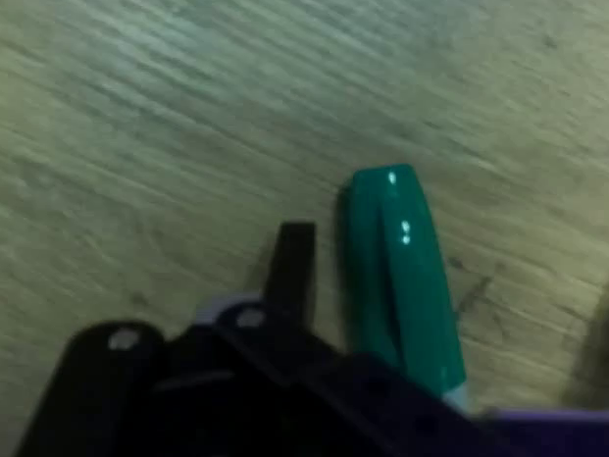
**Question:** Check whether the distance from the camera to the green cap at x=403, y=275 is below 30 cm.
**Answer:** yes

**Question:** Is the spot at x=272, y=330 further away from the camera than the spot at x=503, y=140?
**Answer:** no

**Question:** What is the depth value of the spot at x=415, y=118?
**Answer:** approximately 17.9 cm

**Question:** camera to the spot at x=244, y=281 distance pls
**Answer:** approximately 17.2 cm

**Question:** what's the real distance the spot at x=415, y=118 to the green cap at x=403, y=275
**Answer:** approximately 4.2 cm

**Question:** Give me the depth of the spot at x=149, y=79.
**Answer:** approximately 16.9 cm

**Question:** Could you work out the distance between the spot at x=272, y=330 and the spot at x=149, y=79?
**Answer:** approximately 8.0 cm

